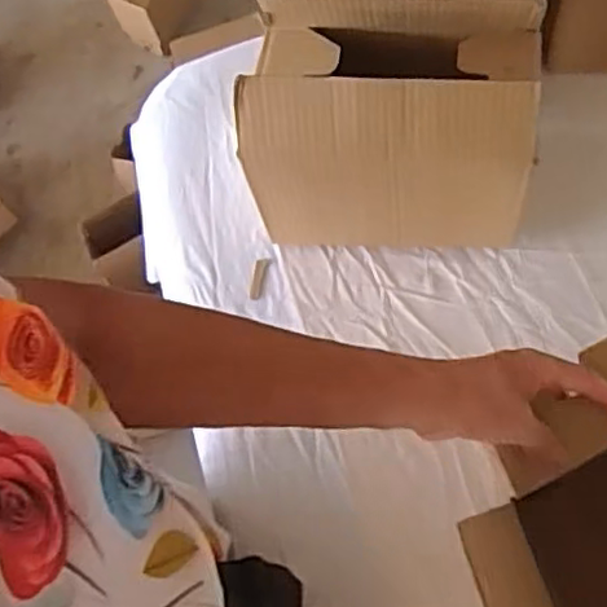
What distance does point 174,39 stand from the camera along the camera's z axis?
153.8 centimetres

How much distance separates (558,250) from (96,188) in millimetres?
1147

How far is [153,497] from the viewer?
33.8 cm

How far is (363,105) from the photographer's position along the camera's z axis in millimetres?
538

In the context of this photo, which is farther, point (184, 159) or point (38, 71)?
point (38, 71)

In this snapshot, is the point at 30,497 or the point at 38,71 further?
the point at 38,71

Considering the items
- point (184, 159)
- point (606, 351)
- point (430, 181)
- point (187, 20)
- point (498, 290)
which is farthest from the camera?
point (187, 20)

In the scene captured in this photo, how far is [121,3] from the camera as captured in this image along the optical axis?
1.506 metres

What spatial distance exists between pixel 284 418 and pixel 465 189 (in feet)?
0.859

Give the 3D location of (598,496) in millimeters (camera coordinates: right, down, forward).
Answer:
(240, 155, 614)

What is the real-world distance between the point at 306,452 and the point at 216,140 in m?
0.327

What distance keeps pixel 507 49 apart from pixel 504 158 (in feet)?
0.412

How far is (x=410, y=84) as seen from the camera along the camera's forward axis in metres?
0.516

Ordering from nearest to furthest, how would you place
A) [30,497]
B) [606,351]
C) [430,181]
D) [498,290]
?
[30,497]
[606,351]
[430,181]
[498,290]

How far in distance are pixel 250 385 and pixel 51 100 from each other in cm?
136.3

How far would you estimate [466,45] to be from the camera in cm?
59.7

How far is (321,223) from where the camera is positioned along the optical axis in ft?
2.256

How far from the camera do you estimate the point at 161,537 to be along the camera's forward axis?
33.4 centimetres

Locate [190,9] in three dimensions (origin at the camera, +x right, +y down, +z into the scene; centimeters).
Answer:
(-24.7, -64.4, 161.7)

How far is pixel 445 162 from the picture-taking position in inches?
22.04

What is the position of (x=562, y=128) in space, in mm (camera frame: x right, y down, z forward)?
(268, -180, 737)

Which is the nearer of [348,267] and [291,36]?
[291,36]
